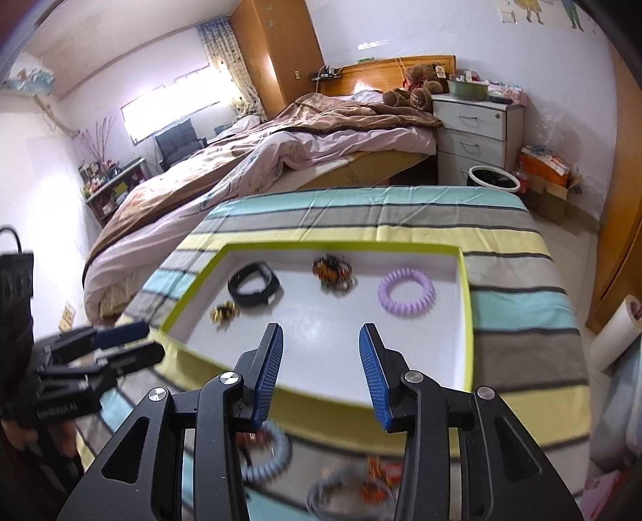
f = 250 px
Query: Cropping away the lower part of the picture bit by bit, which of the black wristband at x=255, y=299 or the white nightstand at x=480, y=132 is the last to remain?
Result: The white nightstand
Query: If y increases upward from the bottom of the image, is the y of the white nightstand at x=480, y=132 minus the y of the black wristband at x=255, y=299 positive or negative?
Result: Positive
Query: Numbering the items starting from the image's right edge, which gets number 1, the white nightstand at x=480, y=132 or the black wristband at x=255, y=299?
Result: The white nightstand
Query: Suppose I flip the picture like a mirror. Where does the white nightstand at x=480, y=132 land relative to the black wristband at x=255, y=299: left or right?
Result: Left
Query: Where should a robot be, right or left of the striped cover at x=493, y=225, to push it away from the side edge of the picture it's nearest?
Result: Right
